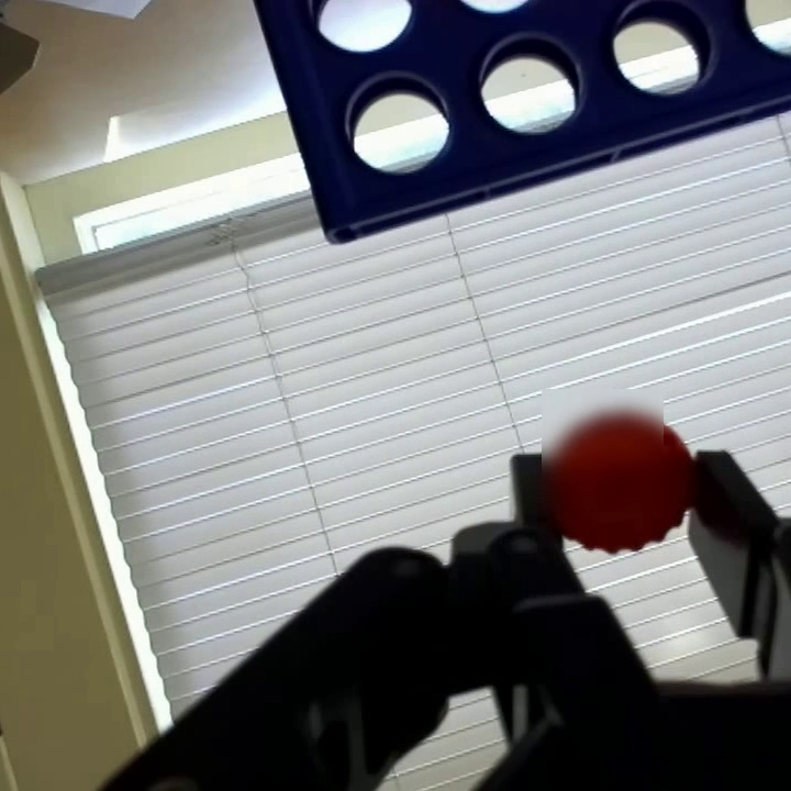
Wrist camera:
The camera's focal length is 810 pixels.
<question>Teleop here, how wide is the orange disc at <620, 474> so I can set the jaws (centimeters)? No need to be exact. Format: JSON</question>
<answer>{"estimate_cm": 3}</answer>
